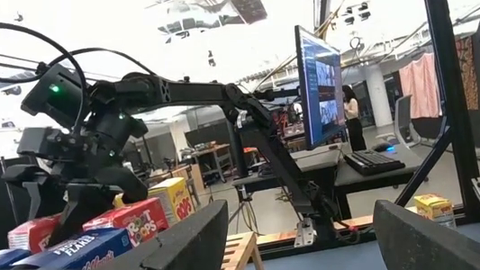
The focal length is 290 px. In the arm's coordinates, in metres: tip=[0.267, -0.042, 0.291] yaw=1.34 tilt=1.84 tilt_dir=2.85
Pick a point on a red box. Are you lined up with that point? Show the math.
Red box: pixel (30, 236)
Spot straight below the gripper: below the picture
Offset right in the picture ≈ -0.296 m
Offset up in the picture ≈ 0.208 m
Picture right, in the arm's axes = (cos(yaw), sin(yaw)) = (cos(1.34), sin(1.34)) = (0.229, 0.973)
Picture up, in the arm's axes = (-sin(yaw), cos(yaw)) = (-0.973, 0.229)
Move = offset right * picture right + offset up * picture up = -0.296 * (0.229, 0.973) + 0.208 * (-0.973, 0.229) = (-0.270, -0.240) m
Target = tip + move = (0.267, -0.042) + (-0.270, -0.240) = (-0.003, -0.282) m
Distance to move = sqrt((-0.270)^2 + (-0.240)^2) = 0.361 m
Lined up (within 0.02 m)? 0.361 >= 0.02, so no
